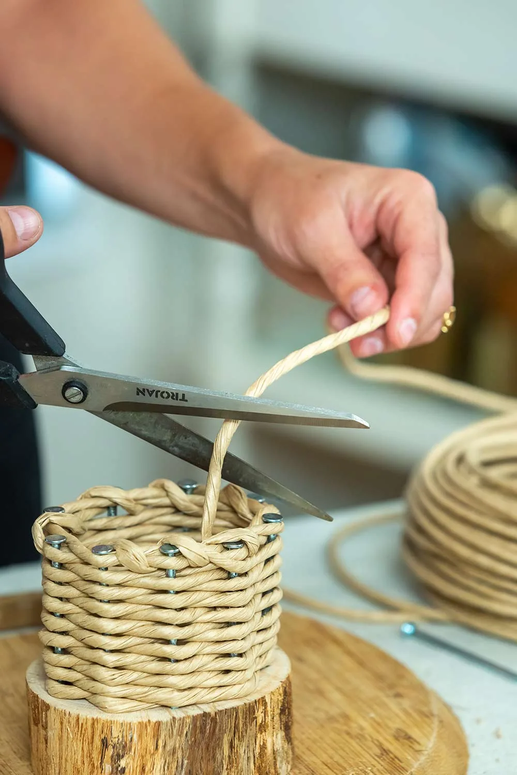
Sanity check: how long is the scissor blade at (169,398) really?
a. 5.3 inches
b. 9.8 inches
a.
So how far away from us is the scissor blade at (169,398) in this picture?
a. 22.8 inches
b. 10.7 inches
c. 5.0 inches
a.
